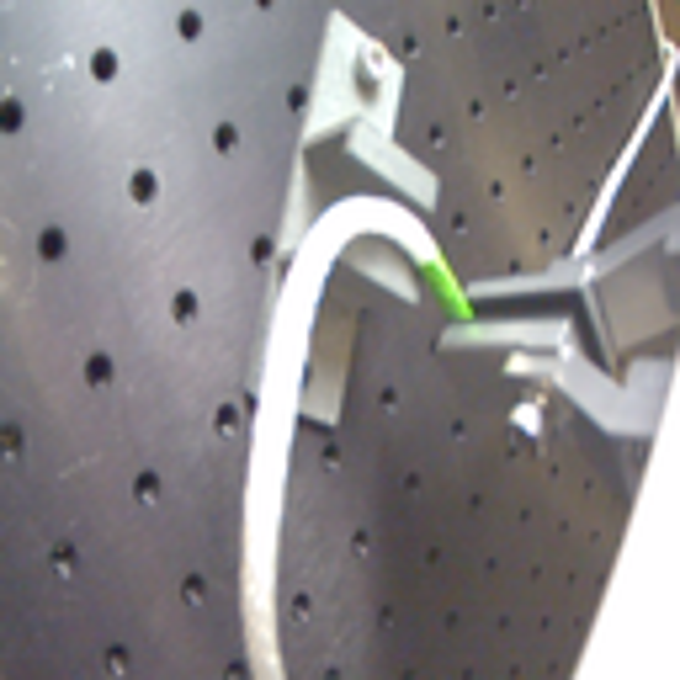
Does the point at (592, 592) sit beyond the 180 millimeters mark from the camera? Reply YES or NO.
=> YES.
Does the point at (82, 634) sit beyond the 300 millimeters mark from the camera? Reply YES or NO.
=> NO.
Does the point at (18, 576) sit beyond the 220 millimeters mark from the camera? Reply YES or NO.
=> NO.
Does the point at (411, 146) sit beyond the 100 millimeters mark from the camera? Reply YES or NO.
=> YES.
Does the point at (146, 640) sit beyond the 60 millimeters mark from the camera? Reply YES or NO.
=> YES.
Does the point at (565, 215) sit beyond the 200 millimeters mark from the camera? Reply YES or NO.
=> YES.
